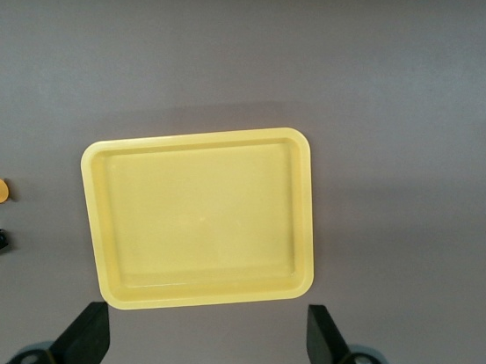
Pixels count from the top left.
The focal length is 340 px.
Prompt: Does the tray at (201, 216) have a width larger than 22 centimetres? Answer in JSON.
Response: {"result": true}

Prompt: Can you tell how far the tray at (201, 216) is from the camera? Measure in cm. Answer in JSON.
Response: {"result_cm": 53.2}

